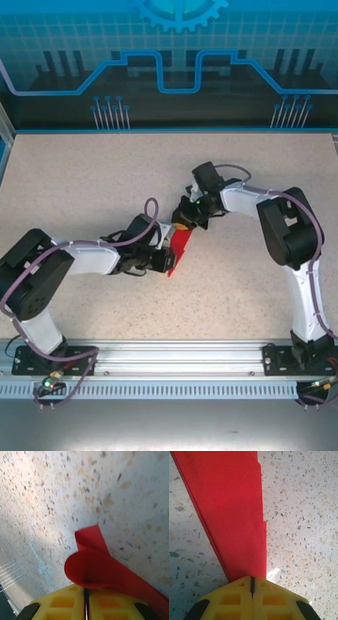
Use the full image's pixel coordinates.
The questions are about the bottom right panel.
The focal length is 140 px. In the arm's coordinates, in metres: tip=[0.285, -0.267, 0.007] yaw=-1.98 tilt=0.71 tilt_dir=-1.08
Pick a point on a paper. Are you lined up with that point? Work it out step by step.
Paper: pixel (229, 511)
Where the gripper would land if lowered vertically: (250, 584)
Error right in the picture ~ -0.018 m
Error up in the picture ~ 0.049 m
Picture right, in the arm's axes = (cos(yaw), sin(yaw)) = (cos(-1.98), sin(-1.98)) = (-0.398, -0.917)
Picture up, in the arm's axes = (-sin(yaw), cos(yaw)) = (0.917, -0.398)
Move = error right * picture right + error up * picture up = -0.018 * (-0.398, -0.917) + 0.049 * (0.917, -0.398) = (0.052, -0.003) m
New position = tip + move = (0.285, -0.267) + (0.052, -0.003) = (0.337, -0.270) m
Distance to move = sqrt(0.052**2 + (-0.003)**2) = 0.052 m
Lined up (within 0.02 m)? 0.052 >= 0.02, so no
